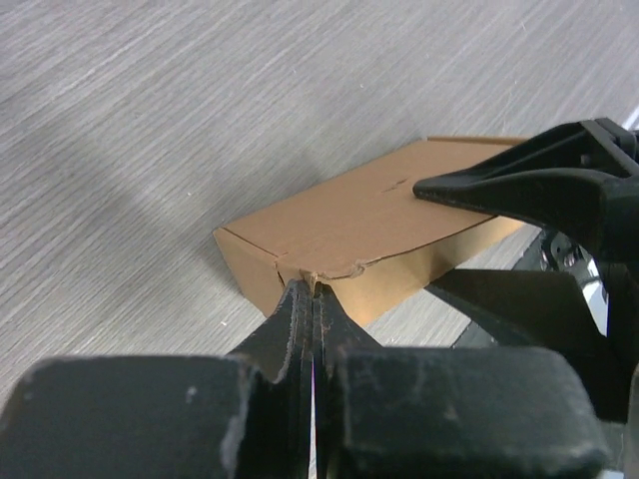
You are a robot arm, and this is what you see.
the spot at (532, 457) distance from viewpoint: 2.9 centimetres
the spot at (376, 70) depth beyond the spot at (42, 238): 8.7 centimetres
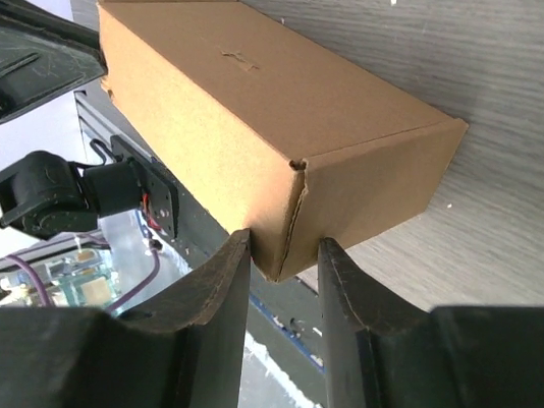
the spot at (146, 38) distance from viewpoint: 17.8 centimetres
